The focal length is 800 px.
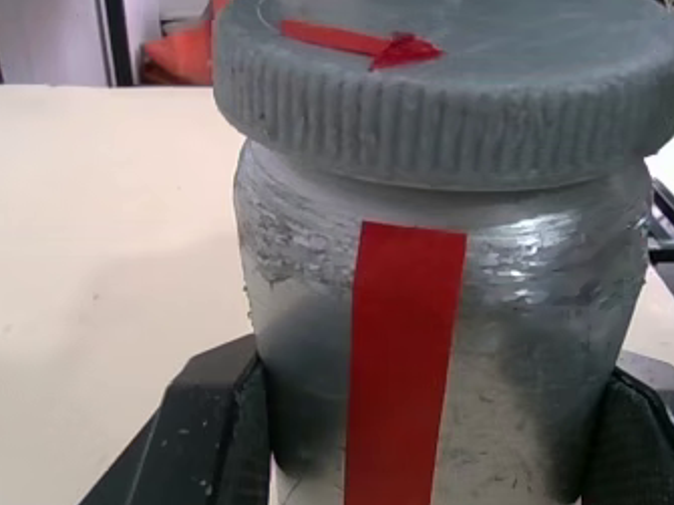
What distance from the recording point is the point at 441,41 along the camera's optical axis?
0.071m

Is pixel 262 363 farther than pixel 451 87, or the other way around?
pixel 262 363

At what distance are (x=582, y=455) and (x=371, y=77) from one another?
0.049 metres

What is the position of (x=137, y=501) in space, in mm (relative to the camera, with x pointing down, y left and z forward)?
(21, 17, 66)

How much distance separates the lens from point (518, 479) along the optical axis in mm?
80

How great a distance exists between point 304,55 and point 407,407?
3.3cm

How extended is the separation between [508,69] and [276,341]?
35mm

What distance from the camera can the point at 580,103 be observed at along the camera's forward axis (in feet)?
0.207

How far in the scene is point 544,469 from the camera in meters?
0.081

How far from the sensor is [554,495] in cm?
8.5

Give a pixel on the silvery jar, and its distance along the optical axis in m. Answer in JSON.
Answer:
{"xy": [497, 491], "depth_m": 0.080}

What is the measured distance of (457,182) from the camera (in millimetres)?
64

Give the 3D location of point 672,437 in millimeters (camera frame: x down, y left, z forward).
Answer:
(17, -31, 71)

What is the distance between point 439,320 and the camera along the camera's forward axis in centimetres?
7.1

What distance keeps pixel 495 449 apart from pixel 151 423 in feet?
0.110

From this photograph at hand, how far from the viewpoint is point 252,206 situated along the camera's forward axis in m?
0.078
